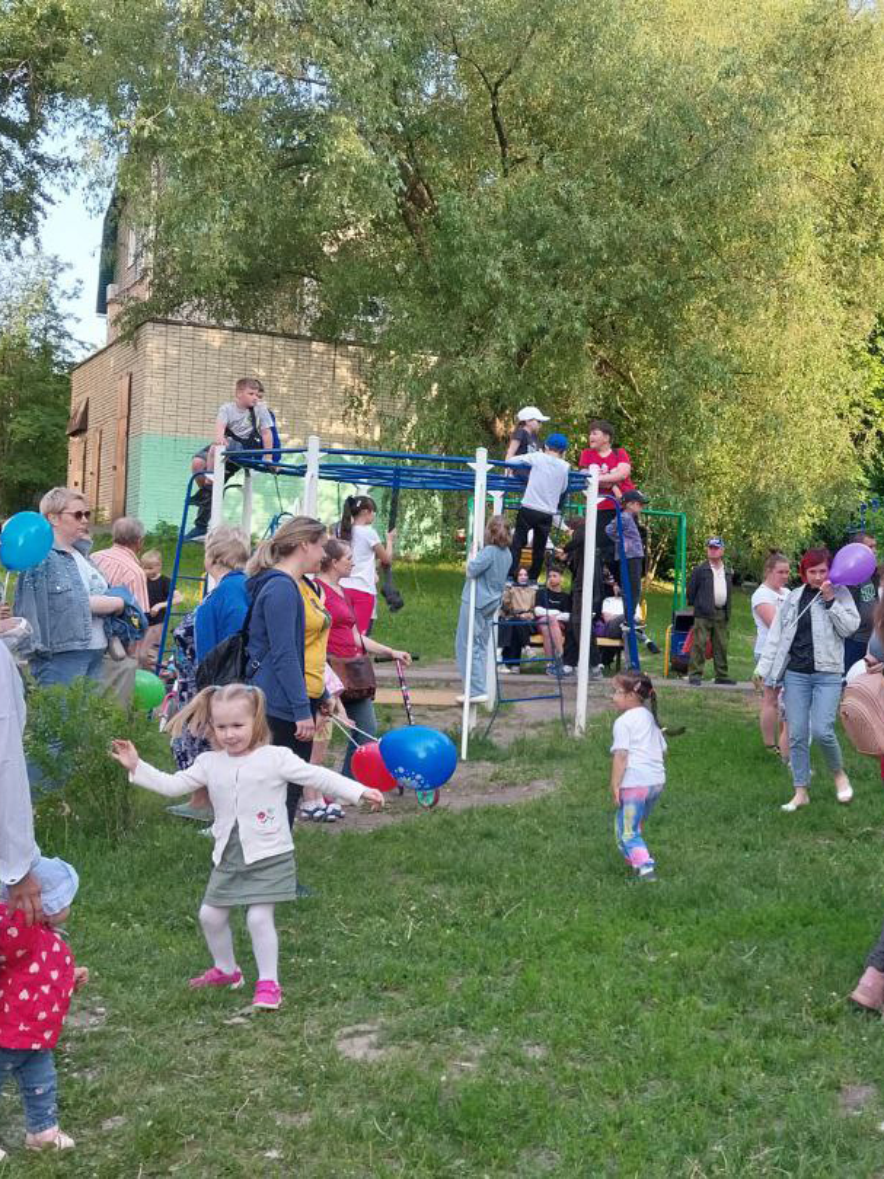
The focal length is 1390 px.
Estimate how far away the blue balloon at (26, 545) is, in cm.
726.6
